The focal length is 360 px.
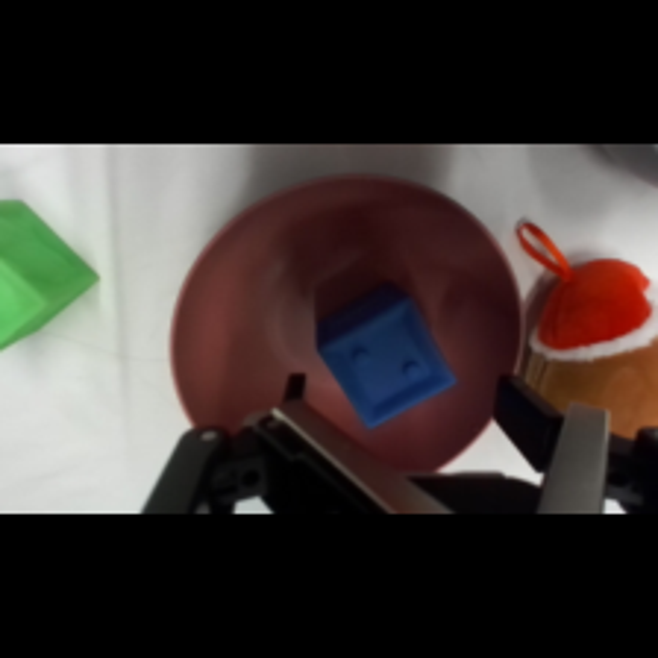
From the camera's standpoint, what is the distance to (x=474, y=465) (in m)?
0.29

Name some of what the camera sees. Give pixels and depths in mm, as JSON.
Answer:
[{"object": "bowl", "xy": [236, 315], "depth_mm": 210}, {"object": "green block", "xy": [36, 271], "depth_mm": 170}]

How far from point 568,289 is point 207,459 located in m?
0.22

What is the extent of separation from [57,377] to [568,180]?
342mm

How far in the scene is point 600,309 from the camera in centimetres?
20.2

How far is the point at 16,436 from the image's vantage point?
0.24 metres

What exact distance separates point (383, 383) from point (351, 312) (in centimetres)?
4.5

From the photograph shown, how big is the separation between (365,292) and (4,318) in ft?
0.60

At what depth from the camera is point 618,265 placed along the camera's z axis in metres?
0.22

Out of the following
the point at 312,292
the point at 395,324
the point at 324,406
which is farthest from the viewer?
the point at 324,406

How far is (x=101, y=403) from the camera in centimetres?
23.6

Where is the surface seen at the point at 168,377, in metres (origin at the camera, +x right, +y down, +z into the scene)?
(-0.106, 0.029, 0.234)

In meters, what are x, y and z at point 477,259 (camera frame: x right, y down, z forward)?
(0.073, -0.037, 0.176)

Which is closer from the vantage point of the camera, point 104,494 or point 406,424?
point 406,424

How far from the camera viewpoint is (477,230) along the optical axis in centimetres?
16.0

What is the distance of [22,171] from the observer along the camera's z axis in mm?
185

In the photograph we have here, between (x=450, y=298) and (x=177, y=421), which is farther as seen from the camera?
(x=177, y=421)

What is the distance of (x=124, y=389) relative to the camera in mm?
234
